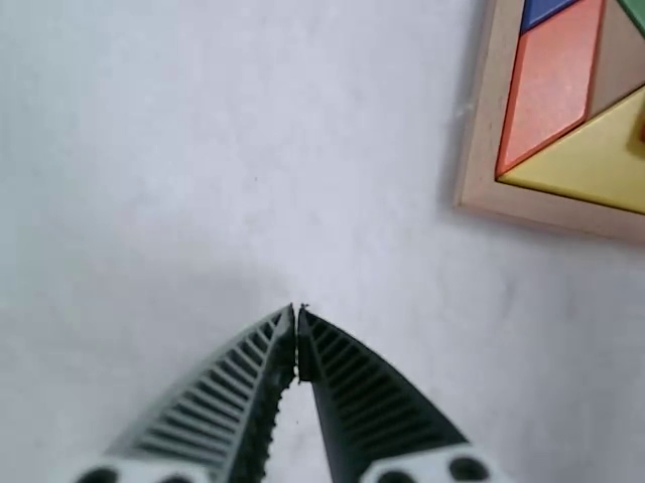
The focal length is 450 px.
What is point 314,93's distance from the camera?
15.5cm

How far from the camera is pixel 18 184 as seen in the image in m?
0.148

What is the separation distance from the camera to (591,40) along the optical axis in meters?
0.159

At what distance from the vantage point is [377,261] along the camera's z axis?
0.150 m

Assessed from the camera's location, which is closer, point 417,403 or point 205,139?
point 417,403

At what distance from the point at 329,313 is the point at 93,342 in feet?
0.245

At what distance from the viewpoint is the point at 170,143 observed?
15.1 centimetres

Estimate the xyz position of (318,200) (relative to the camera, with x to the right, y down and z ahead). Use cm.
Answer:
(-0.1, -1.5, 15.1)

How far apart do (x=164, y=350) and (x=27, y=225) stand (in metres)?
0.060

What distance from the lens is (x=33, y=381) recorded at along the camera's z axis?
0.142 m

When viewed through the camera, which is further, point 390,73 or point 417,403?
point 390,73

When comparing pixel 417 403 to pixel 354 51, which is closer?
pixel 417 403

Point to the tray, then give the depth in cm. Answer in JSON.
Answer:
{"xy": [483, 121], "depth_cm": 15.3}

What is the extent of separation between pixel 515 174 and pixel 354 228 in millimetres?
57

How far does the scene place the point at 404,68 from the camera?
0.515ft

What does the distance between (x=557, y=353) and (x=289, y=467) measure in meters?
0.094

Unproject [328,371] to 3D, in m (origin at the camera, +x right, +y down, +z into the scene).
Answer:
(0.001, 0.028, 0.101)

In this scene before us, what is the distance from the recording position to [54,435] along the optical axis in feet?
0.460
